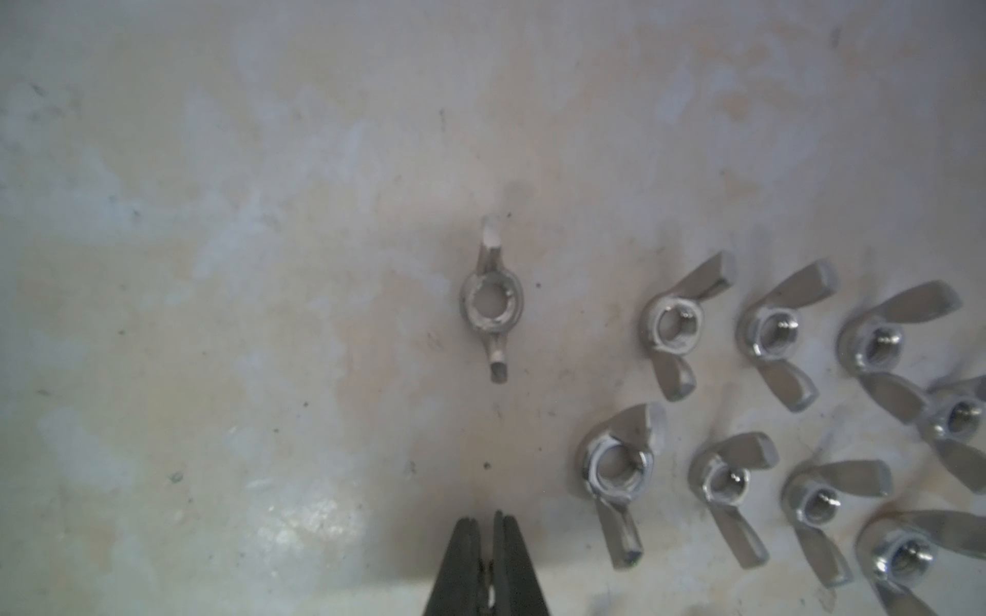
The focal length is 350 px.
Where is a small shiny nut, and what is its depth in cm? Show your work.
Location: (768, 324)
Edges: (737, 330), (797, 336)
Size in pixels = sqrt((797 - 737)**2 + (336 - 330)**2) = 60 px
Real size ~ 1.6 cm
Depth = focal length * real size / size in pixels = 350 * 1.6 / 60 = 9.3 cm
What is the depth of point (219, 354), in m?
0.084
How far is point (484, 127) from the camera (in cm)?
8.3
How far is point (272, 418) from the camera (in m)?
0.087
